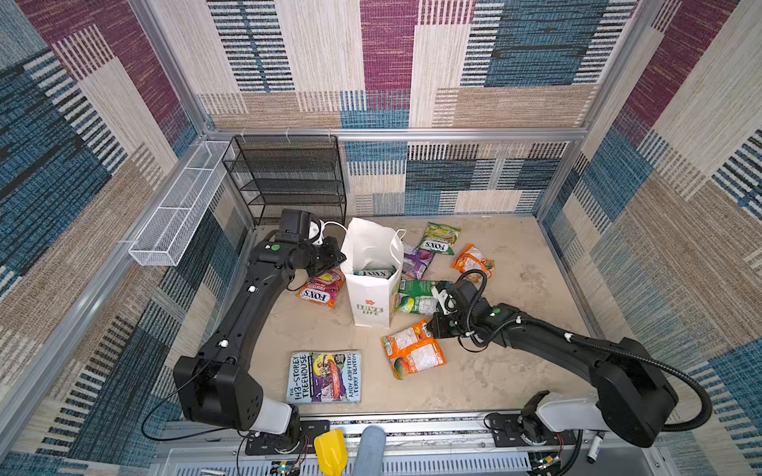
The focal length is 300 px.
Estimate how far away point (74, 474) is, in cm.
54.0
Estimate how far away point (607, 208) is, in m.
0.908
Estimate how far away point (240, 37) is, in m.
0.765
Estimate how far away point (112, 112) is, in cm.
63.2
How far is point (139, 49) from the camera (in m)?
0.709
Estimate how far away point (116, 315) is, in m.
0.636
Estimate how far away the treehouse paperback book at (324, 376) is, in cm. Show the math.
Opposite edges: (287, 376), (360, 376)
Physical size ≈ 19.7 cm
Size in the image = 360 - 287 = 73 px
Distance from the camera = focal length * physical size / size in the image = 300 * 19.7 / 73 = 81.0 cm
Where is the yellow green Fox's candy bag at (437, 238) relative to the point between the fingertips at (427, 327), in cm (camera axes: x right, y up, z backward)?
7.6, 26.1, -26.3
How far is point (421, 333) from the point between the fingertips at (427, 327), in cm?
2.4
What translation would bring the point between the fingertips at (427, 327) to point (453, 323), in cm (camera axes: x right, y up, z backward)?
4.7, 4.1, 12.2
